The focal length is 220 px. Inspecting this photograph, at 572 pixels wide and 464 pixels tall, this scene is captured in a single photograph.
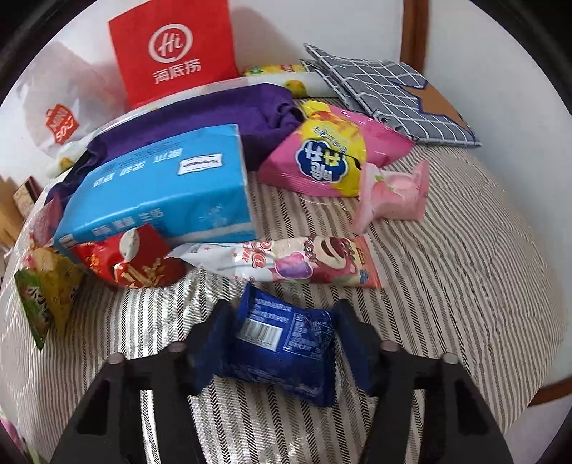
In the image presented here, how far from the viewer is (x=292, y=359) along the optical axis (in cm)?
9.5

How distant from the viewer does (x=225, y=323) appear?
0.322 feet

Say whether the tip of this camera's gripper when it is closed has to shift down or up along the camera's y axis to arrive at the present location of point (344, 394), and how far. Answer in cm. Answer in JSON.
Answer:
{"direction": "down", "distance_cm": 4.1}

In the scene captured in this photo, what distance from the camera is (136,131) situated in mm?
281

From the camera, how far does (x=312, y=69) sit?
343 mm

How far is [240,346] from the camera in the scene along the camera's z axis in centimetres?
9.9

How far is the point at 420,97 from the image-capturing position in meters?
0.280

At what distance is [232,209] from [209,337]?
0.070 meters

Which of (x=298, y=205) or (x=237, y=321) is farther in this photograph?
(x=298, y=205)

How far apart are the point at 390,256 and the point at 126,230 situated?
0.173 meters

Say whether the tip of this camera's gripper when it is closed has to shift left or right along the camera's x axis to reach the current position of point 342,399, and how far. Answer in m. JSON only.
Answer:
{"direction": "right", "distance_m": 0.031}

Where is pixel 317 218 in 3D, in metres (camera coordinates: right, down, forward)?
(0.026, -0.022, 0.163)

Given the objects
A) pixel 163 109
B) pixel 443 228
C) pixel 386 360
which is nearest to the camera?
pixel 386 360

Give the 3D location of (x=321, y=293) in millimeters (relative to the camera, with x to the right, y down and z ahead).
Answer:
(24, 27, 127)

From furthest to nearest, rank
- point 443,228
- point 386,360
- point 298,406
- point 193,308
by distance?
point 443,228 > point 193,308 > point 298,406 > point 386,360

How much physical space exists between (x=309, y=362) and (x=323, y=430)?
0.139 ft

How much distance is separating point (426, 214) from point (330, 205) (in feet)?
0.301

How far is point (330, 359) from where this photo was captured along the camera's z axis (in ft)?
0.328

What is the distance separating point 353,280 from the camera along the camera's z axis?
4.71 inches

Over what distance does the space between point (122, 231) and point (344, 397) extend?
0.522 ft

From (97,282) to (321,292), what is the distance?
18.0 centimetres

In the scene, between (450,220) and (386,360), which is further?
(450,220)

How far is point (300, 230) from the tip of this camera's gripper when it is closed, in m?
0.057

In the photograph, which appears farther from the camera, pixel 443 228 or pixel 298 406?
pixel 443 228

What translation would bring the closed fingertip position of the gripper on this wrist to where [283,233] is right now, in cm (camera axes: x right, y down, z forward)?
(0.0, -4.7, 2.7)

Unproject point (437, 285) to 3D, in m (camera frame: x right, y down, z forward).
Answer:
(0.109, 0.026, 0.125)

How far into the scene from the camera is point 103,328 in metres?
0.114
